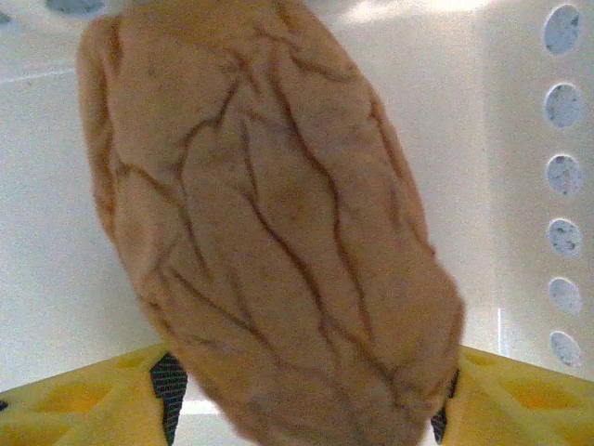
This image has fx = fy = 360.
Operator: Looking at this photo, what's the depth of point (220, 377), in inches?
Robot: 2.6 in
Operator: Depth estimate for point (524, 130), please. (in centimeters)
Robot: 9.8 cm
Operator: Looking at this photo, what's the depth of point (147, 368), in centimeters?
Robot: 7.5 cm
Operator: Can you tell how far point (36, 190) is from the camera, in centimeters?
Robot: 8.2 cm
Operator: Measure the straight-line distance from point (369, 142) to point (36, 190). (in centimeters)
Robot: 7.5 cm
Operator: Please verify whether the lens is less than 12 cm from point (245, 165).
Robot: Yes
